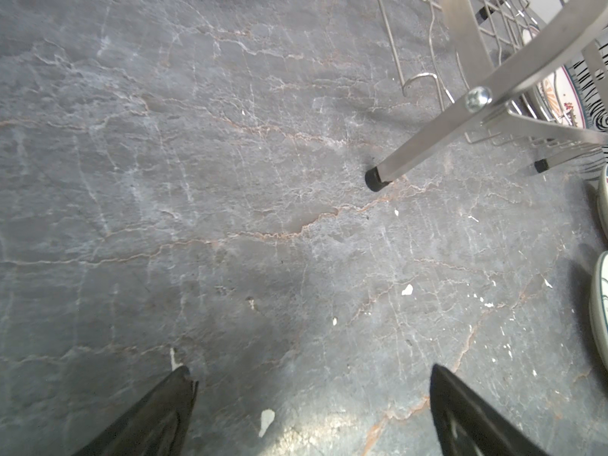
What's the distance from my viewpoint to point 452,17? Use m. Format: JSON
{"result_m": 0.131}
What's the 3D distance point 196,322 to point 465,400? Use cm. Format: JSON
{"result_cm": 10.5}
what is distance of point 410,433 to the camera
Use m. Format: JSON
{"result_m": 0.151}
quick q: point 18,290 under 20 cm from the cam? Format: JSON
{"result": true}
